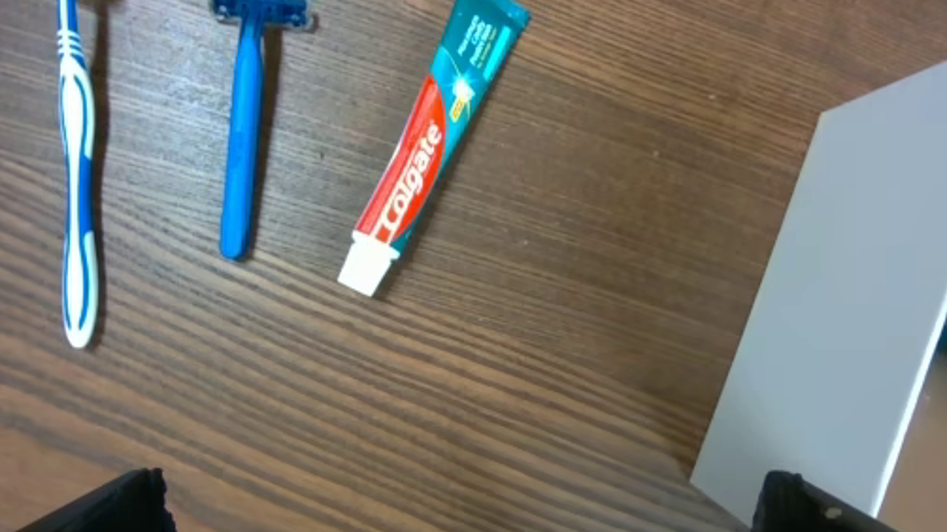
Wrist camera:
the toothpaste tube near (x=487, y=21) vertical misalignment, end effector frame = Up: 5.8cm.
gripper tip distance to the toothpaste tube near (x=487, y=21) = 22.2cm.
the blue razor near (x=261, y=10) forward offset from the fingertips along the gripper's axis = 21.0cm.
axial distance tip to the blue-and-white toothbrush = 15.9cm.
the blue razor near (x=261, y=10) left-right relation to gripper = Left.
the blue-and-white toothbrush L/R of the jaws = Left.
